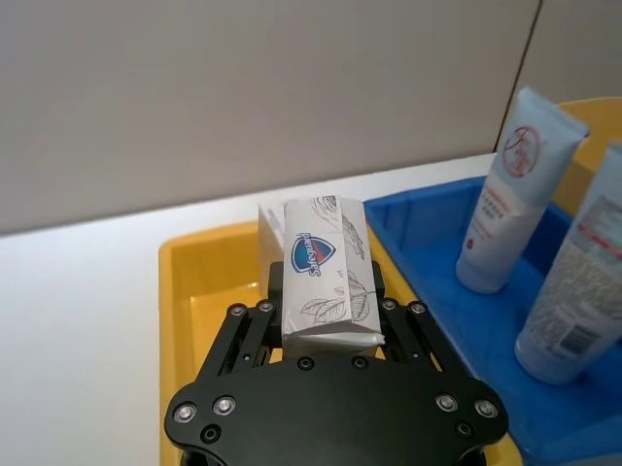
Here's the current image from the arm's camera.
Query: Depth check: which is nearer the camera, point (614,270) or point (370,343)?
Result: Point (370,343).
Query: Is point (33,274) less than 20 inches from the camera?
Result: Yes.
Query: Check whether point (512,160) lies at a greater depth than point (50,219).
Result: No.
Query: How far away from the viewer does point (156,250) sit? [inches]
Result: 16.8 inches.
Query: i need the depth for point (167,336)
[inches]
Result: 10.5 inches.
